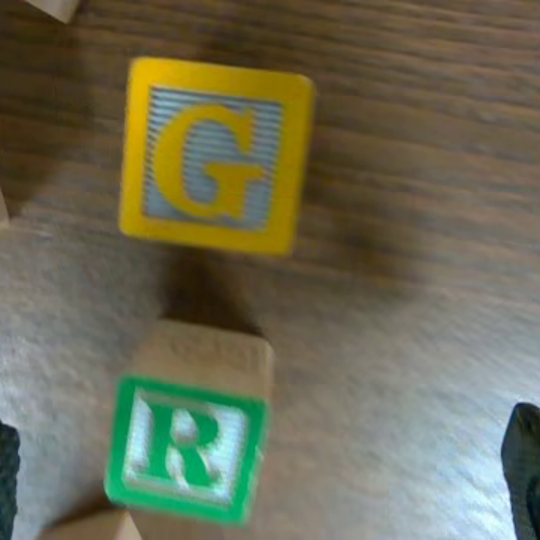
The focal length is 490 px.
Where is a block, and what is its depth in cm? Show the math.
Pixel: (219, 119)
Endpoints: (203, 247), (224, 66)
Size in the image = √((224 - 203)² + (247 - 66)²) = 182 px
True size ≈ 3.2 cm
Distance = focal length · true size / size in the image = 490 · 3.2 / 182 = 8.6 cm
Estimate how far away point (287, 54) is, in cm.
11.1
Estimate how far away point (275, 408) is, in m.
0.133
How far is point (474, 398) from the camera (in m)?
0.128
